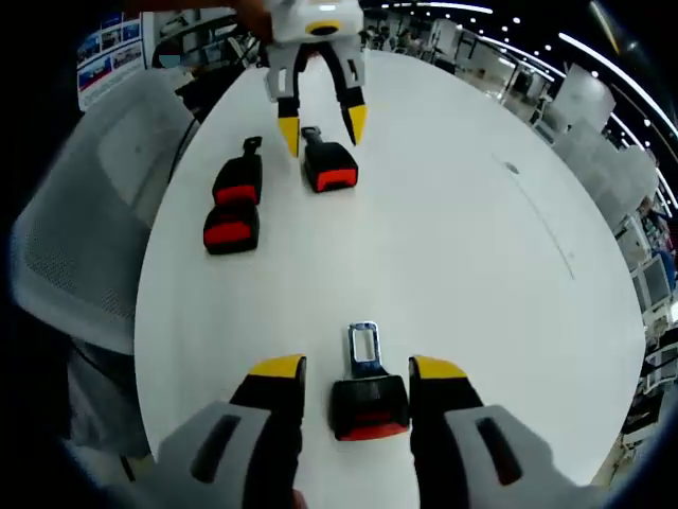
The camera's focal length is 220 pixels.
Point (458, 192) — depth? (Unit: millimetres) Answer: 263 millimetres, roughly.
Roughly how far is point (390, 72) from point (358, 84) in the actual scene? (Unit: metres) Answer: About 0.72 metres, straight-line.
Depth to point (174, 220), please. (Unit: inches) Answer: Looks like 8 inches.
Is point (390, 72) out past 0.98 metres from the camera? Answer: no
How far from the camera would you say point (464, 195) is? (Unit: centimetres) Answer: Roughly 26 centimetres from the viewpoint.
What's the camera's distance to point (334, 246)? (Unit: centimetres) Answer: 20 centimetres.
